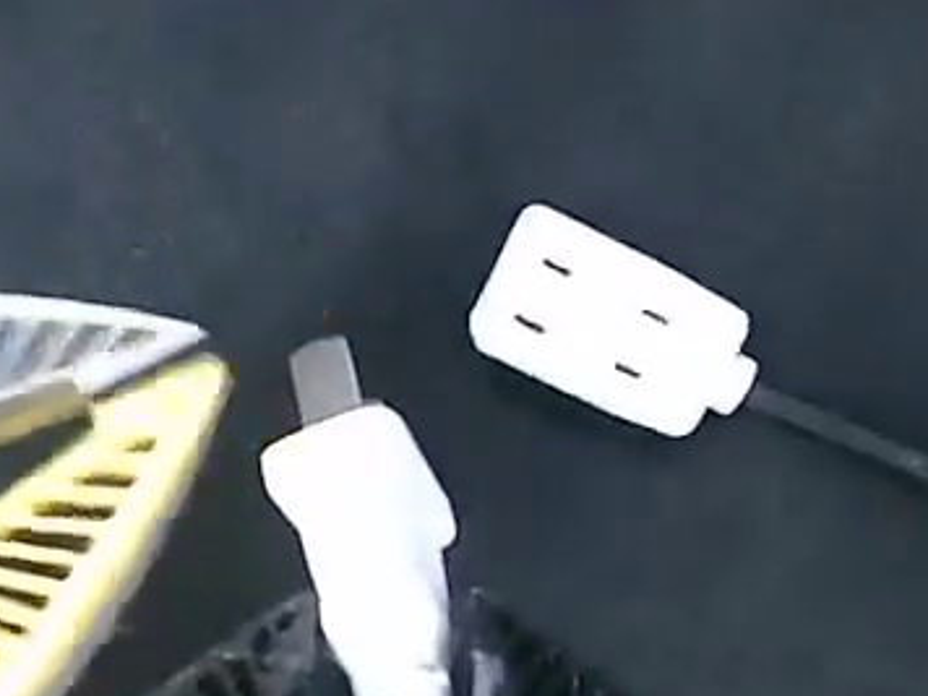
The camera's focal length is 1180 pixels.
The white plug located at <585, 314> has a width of 30mm.
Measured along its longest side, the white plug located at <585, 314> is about 54mm.
